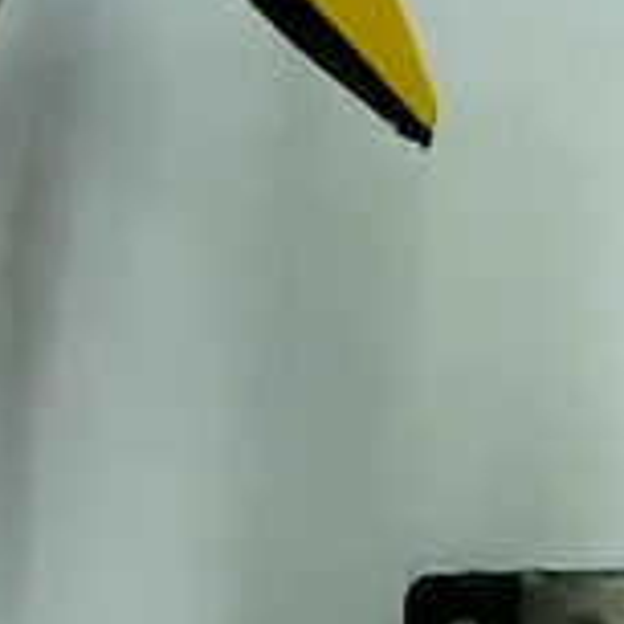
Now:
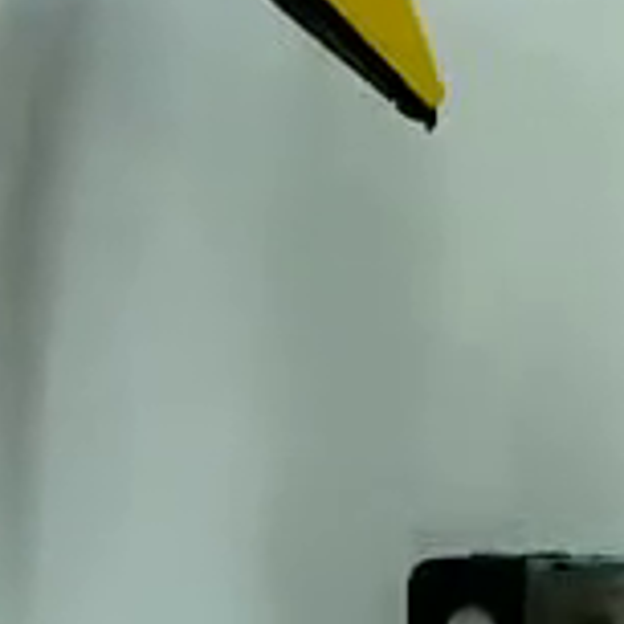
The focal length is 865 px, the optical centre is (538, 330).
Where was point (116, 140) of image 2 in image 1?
[117, 175]
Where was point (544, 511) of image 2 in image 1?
[521, 527]
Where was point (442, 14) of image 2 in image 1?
[435, 47]
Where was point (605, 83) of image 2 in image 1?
[584, 128]
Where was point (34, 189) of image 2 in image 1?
[36, 220]
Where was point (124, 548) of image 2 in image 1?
[121, 564]
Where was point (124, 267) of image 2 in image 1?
[124, 295]
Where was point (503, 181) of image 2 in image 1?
[488, 219]
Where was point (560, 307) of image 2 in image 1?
[542, 337]
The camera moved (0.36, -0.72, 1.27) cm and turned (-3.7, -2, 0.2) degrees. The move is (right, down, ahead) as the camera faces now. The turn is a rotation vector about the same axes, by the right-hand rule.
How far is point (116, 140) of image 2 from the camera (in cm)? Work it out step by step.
Same point in image 1: (117, 175)
Lens distortion: too large to triangulate
Depth ≈ 23.5 cm
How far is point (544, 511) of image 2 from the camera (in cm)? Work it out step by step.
Same point in image 1: (521, 527)
Lens distortion: small
Corrected for the turn = (521, 527) rotated by (3.7, 2, -0.2) degrees = (552, 469)
Disparity in y = 469 - 511 = -42 px
Pixels from centre = 469 - 330 = 139 px
Depth = (focal length · move down - pixels from centre · move ahead) / disparity = (865 · (-0.72) - 139 · 1.27) / (-42) = (-622.8 - 176.53) / (-42) = -799.33 / (-42) = 19.0 cm
